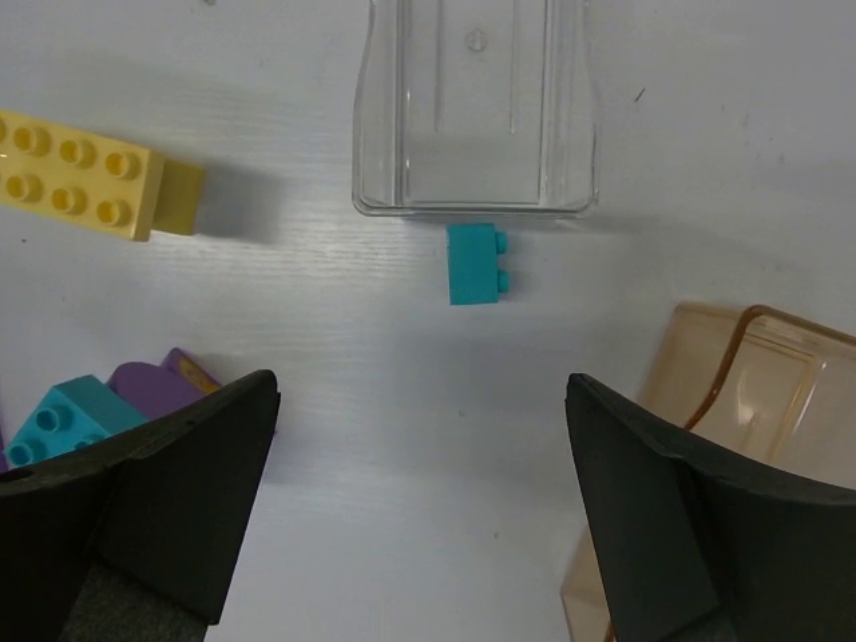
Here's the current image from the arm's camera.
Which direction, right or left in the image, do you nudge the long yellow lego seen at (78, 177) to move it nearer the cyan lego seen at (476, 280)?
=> Right.
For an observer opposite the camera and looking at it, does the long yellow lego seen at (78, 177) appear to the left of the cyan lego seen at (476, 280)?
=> No.
